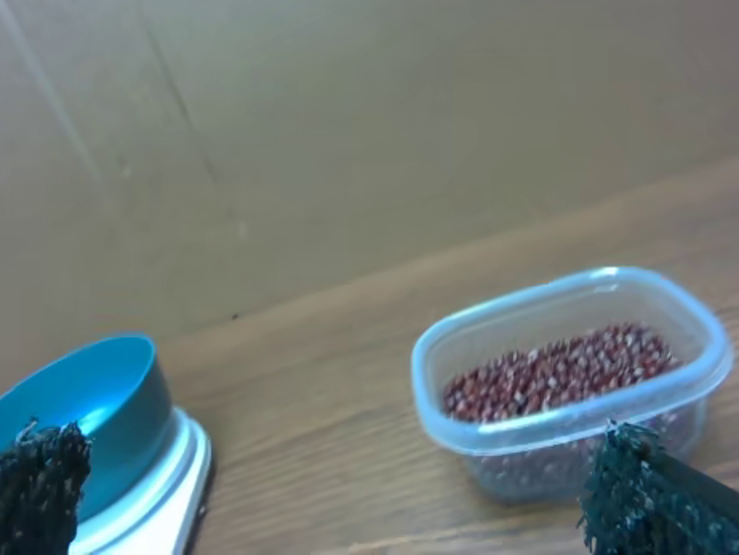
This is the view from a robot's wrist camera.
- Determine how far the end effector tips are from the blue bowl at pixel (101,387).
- 16.8 in in a straight line.
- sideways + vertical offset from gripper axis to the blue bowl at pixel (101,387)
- It's 8.5 in left and 8.5 in down in the gripper's frame.
